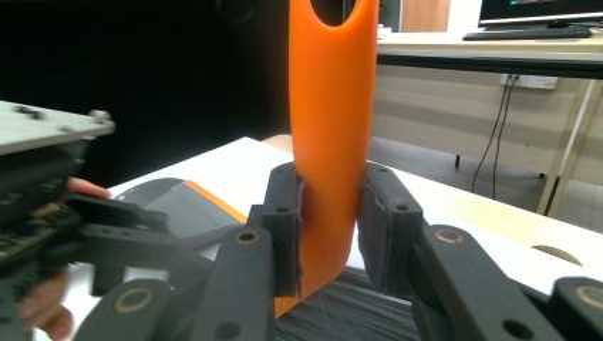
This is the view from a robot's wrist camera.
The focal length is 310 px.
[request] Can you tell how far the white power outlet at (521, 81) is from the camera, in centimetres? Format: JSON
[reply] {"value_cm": 114.5}
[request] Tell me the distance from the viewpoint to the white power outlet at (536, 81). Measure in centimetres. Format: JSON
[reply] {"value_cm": 111.6}
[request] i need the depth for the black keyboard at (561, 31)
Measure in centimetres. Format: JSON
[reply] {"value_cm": 100.9}
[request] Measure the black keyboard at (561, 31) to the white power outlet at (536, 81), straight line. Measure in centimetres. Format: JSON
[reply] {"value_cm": 17.0}
